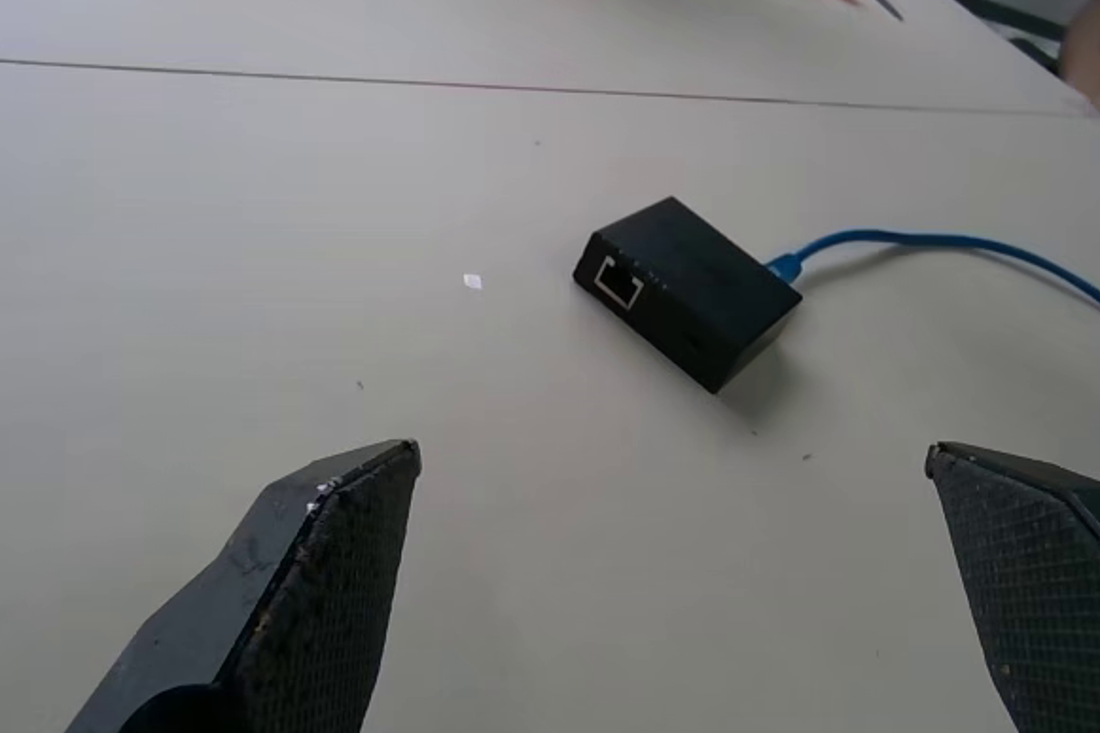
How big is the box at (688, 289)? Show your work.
Real span ≈ 5.7 cm
Edge pixels: (610, 225), (759, 347)
Apparent span = sqrt((759 - 610)^2 + (347 - 225)^2) = 193 px
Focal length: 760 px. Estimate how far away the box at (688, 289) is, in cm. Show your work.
Distance = focal length * real span / apparent span = 760 * 5.7 / 193 = 22.4 cm
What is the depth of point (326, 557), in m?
0.070
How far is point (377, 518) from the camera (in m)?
0.084
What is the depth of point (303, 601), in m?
0.066
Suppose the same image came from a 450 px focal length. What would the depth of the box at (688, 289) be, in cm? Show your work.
Distance = focal length * real span / apparent span = 450 * 5.7 / 193 = 13.3 cm
